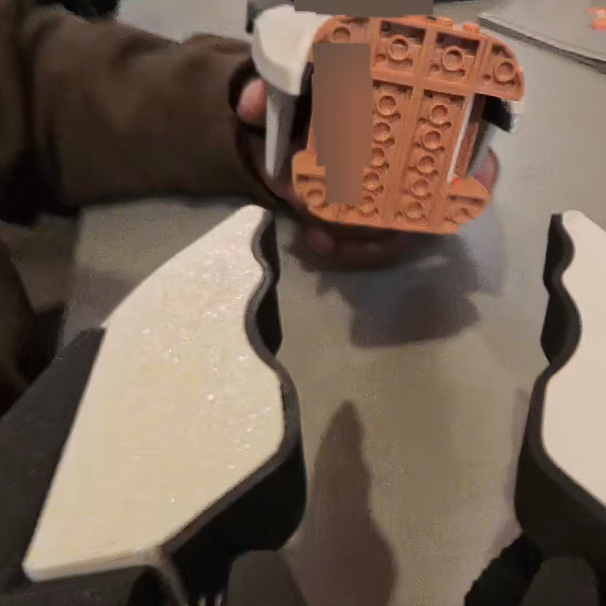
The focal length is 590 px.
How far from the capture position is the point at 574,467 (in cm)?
6.8

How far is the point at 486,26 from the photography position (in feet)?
1.362

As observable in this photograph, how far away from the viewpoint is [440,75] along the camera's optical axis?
0.161m

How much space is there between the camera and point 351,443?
0.838ft

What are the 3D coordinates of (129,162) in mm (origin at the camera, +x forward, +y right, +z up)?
(391, -103, 89)

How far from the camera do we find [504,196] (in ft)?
1.005

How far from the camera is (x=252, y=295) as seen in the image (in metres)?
0.101

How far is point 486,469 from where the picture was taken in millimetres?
226

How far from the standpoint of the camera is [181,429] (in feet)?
0.263

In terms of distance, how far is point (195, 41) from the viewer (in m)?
0.382

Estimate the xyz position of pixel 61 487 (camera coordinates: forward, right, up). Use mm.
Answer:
(76, -26, -20)

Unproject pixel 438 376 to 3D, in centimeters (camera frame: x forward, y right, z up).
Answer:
(25.7, 6.2, -3.2)
